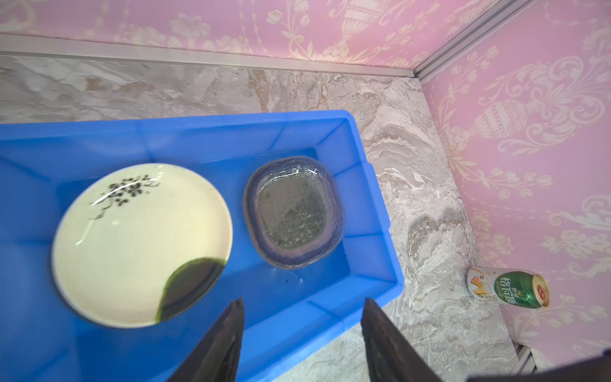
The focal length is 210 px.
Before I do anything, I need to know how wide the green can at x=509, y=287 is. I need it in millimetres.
63 mm

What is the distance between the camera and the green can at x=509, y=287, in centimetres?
41.2 cm

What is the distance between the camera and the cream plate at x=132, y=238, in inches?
8.8 in

